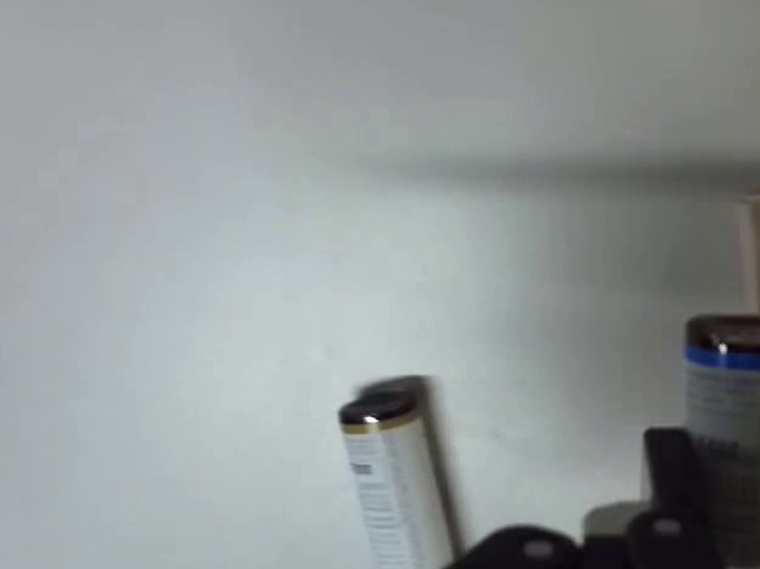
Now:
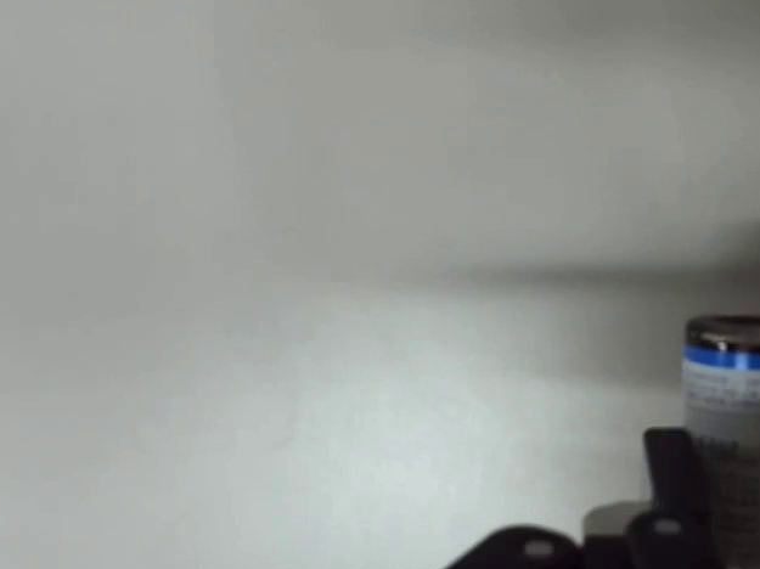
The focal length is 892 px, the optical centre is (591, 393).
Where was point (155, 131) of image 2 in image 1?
out of view
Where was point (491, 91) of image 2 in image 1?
out of view
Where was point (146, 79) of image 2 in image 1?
out of view
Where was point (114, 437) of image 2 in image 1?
out of view
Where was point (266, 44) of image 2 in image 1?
out of view
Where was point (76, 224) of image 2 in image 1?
out of view
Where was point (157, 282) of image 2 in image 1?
out of view
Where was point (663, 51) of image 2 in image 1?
out of view
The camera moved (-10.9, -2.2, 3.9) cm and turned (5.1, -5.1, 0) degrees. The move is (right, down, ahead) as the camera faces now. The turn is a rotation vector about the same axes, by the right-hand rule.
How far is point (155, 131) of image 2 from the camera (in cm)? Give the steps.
In image 1: out of view, so can't triangulate
Depth by eye ≈ 23.5 cm
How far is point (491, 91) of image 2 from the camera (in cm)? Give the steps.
In image 1: out of view, so can't triangulate
Depth by eye ≈ 22.7 cm
